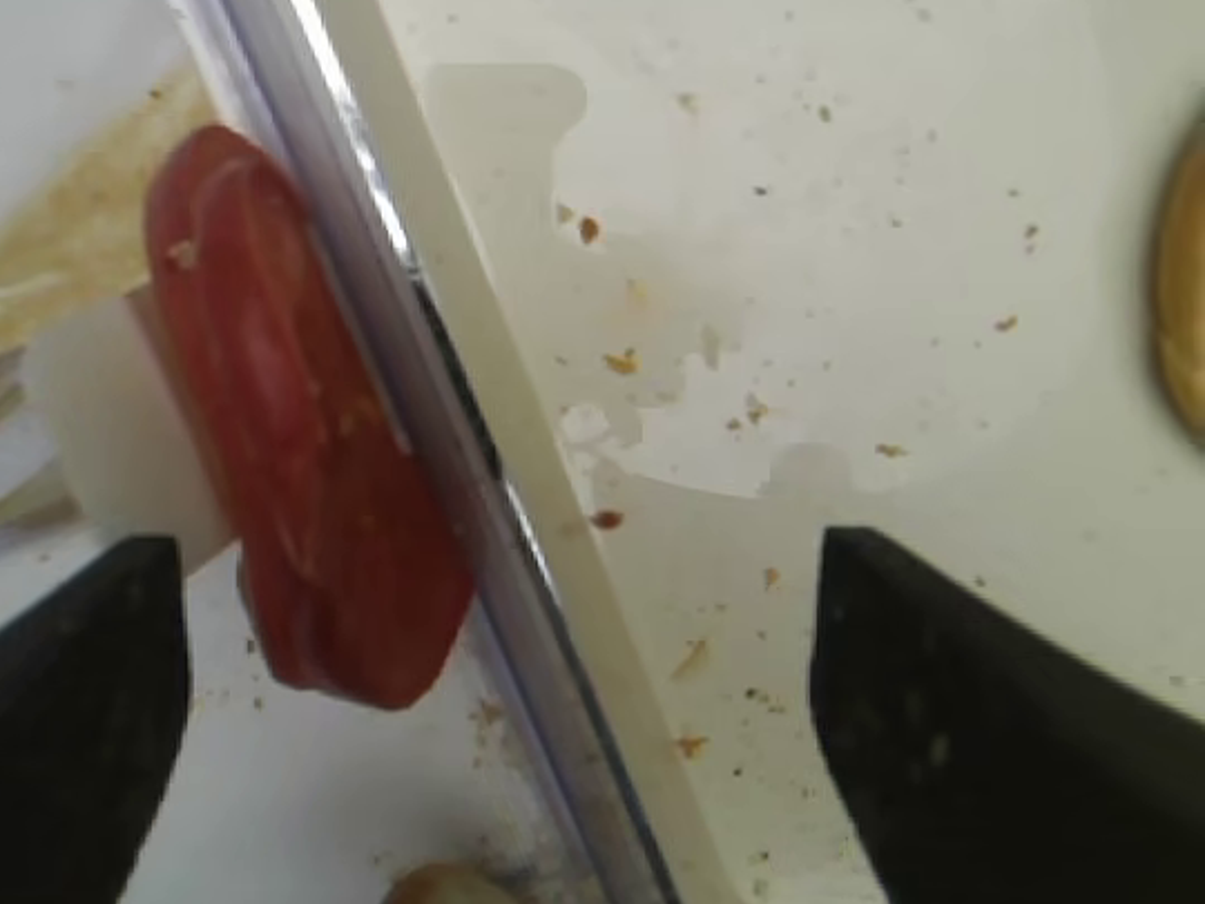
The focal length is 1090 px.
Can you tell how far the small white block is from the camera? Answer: 5.8 in.
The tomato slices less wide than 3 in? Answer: Yes.
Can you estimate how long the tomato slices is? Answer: 3.6 in.
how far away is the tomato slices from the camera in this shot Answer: 5.8 in.
